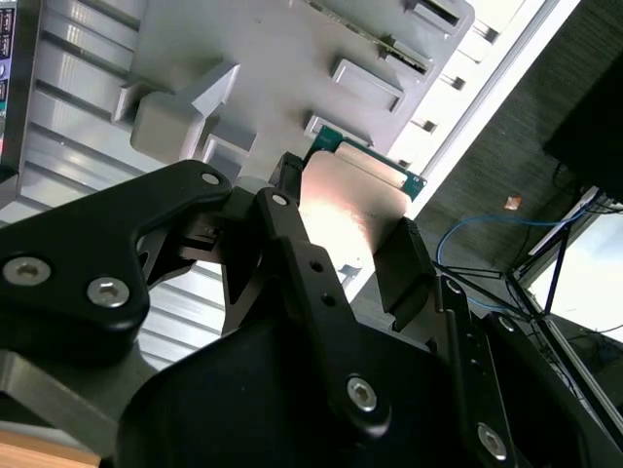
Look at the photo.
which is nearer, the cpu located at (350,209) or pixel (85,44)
cpu located at (350,209)
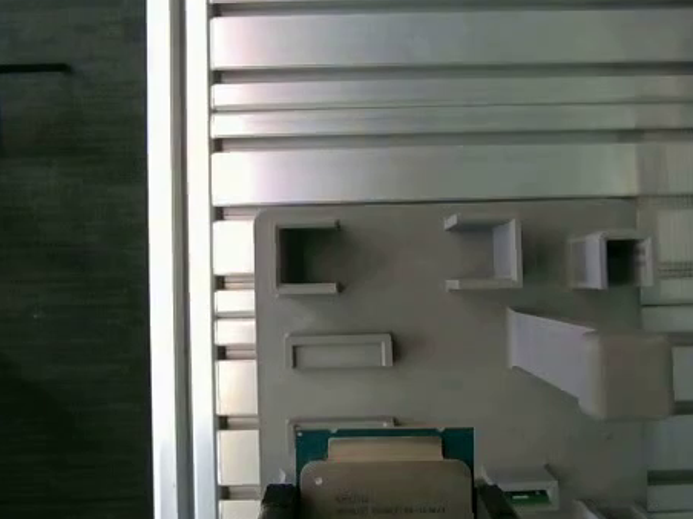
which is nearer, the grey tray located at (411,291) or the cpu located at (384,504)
cpu
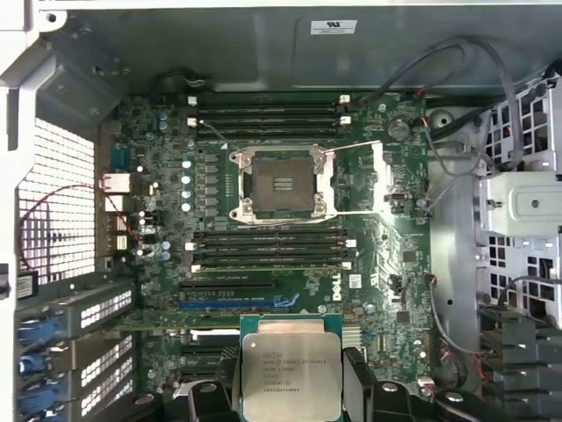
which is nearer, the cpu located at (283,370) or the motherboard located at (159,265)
cpu
